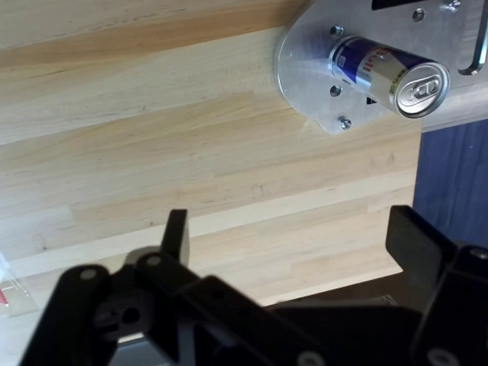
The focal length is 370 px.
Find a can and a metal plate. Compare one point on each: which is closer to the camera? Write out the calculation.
Can: at (403, 79), depth ≈ 32.9 cm
Metal plate: at (430, 37), depth ≈ 44.9 cm
Depths: 32.9 < 44.9
Closer: can
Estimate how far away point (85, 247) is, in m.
0.534
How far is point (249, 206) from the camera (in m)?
0.541
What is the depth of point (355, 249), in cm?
61.2
